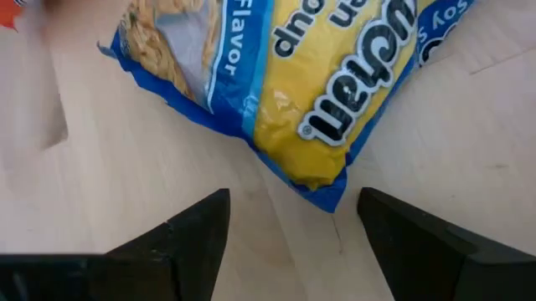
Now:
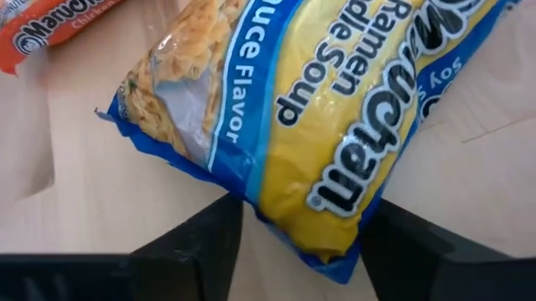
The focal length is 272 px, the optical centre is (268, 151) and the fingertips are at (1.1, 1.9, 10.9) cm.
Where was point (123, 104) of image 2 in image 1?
[124, 39]
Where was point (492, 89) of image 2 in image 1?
[507, 21]
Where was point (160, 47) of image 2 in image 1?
out of view
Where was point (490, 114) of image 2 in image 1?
[501, 44]
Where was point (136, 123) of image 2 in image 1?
[137, 60]
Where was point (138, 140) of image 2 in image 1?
[139, 75]
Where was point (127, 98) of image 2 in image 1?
[129, 33]
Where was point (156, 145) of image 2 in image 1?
[156, 83]
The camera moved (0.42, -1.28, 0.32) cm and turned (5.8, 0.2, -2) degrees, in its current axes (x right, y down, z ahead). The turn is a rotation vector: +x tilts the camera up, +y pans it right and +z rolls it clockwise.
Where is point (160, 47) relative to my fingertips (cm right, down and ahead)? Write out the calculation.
In image 1: out of view, so can't triangulate
Depth ≈ 9.0 cm
Right of the camera = (x - centre x) · depth / focal length = (160 - 268) · 9.0 / 272 = -3.6 cm
Down from the camera = (y - centre y) · depth / focal length = (47 - 151) · 9.0 / 272 = -3.4 cm
Offset = (right, down, depth) - fingertips = (-3.6, -3.4, 9.0) - (1.1, 1.9, 10.9) = (-4.7, -5.3, -1.9) cm
Between the fingers? no
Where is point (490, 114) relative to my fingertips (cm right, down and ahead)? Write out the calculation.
In image 1: (501, 44)
Lens distortion: small
Corrected for the turn = (501, 44) rotated by (-5.8, -0.2, 2) degrees = (495, 83)
Disparity in y = 83 - 114 = -31 px
Pixels from centre = 83 - 151 = -68 px
Depth = (focal length · move down - pixels from centre · move ahead) / disparity = (272 · (-1.28) - (-68) · 0.32) / (-31) = (-348.16 - (-21.76)) / (-31) = -326.4 / (-31) = 10.5 cm
Right of the camera = (x - centre x) · depth / focal length = (490 - 268) · 10.5 / 272 = 8.6 cm
Down from the camera = (y - centre y) · depth / focal length = (114 - 151) · 10.5 / 272 = -1.4 cm
Offset = (right, down, depth) - fingertips = (8.6, -1.4, 10.5) - (1.1, 1.9, 10.9) = (7.5, -3.3, -0.4) cm
Between the fingers? no
